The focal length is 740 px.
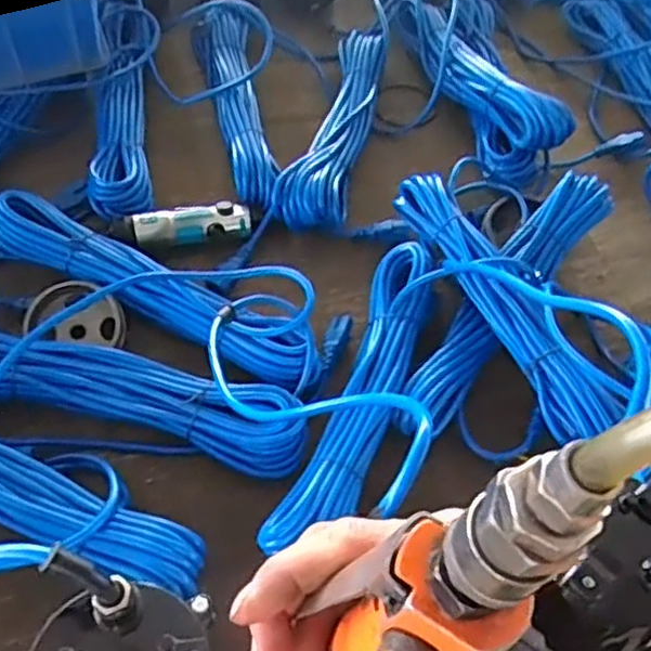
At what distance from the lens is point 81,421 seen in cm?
69.2

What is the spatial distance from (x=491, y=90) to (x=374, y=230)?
238mm

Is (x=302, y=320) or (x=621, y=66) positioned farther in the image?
(x=621, y=66)

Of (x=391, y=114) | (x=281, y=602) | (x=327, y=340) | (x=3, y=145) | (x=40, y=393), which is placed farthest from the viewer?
(x=391, y=114)

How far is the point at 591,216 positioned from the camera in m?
0.777

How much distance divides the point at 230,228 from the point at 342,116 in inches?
8.30

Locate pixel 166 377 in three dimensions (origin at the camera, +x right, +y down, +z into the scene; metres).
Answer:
(-0.141, 0.046, 0.652)

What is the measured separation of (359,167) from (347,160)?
69 millimetres

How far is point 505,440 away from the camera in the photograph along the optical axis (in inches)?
27.59

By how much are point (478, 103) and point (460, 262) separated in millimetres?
299

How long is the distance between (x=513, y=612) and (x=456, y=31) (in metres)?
0.956

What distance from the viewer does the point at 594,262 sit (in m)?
0.842

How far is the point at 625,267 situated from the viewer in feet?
2.692

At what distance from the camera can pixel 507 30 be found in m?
1.071

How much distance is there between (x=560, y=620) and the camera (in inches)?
15.04

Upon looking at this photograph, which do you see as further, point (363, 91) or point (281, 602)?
point (363, 91)

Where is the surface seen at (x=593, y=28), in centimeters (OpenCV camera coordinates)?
(38.9, -43.1, 107.5)

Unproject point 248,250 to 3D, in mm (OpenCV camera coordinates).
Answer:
(-84, -81, 803)

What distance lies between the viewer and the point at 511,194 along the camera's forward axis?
2.693 feet

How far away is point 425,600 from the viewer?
0.182 metres

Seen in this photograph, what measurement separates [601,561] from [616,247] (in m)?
0.561

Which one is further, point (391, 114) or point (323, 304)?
point (391, 114)

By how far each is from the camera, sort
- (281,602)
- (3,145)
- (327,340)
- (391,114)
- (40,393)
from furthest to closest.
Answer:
(391,114), (3,145), (327,340), (40,393), (281,602)
